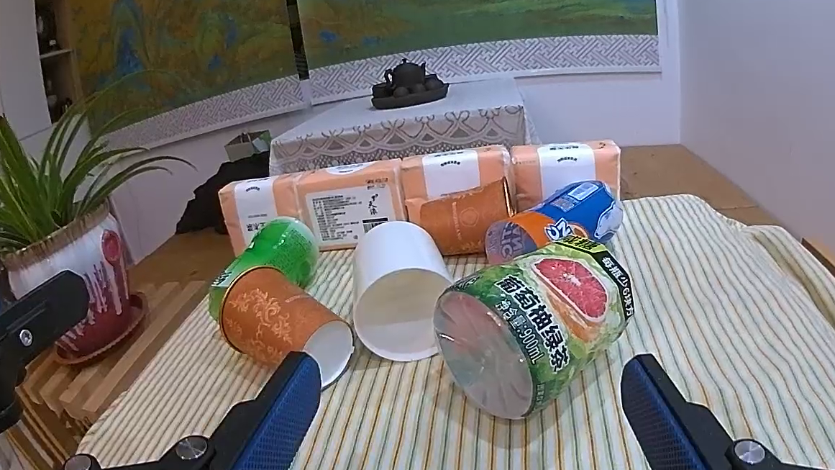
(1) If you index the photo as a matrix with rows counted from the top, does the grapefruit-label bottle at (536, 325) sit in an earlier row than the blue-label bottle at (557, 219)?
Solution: No
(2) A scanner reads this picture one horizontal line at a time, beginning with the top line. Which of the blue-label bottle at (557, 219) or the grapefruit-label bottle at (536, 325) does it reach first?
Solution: The blue-label bottle
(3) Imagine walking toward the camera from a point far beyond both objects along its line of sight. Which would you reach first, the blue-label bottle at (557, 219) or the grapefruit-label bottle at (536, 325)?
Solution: The blue-label bottle
